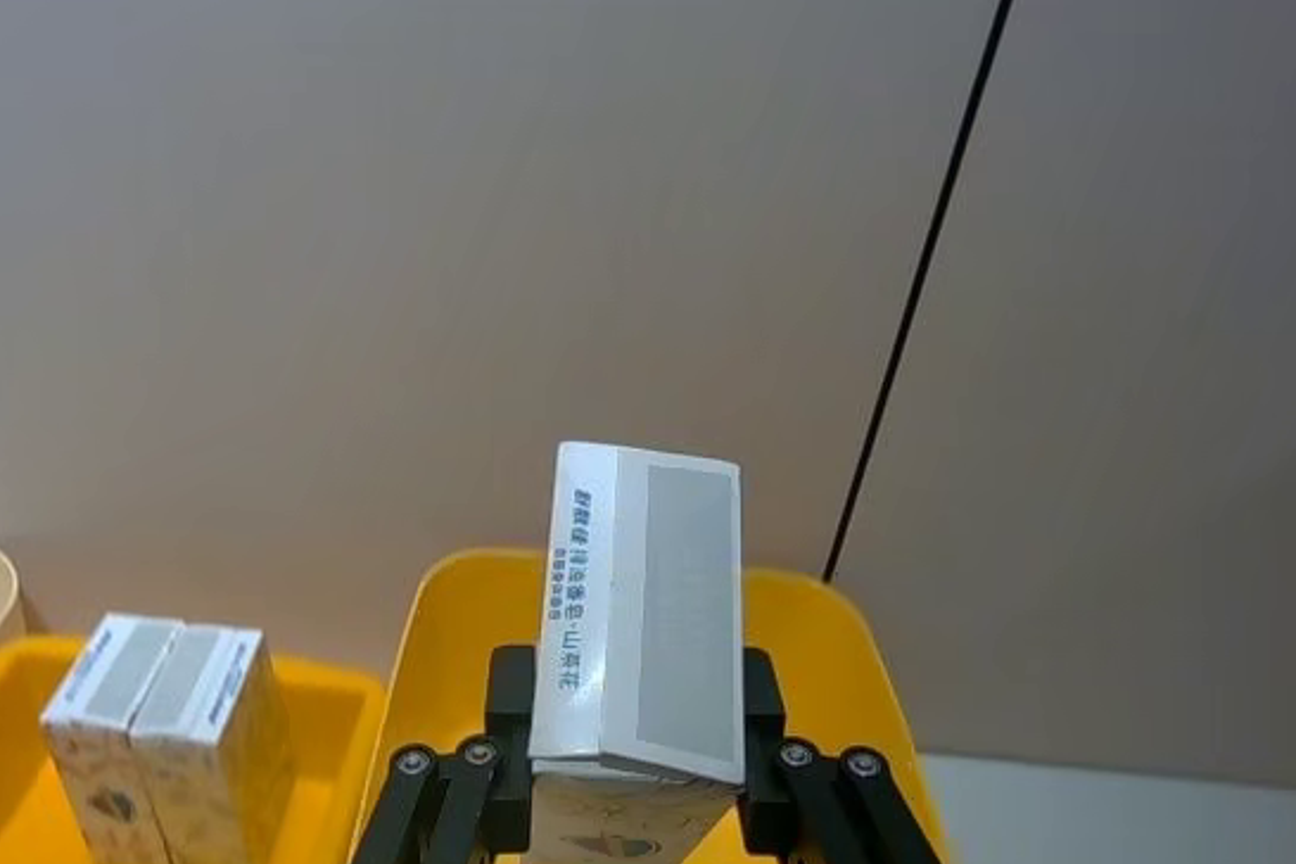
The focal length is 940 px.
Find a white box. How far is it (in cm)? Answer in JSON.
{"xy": [86, 720], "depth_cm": 35.3}
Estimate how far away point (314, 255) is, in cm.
36.9
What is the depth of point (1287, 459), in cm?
39.5
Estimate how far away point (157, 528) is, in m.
0.46
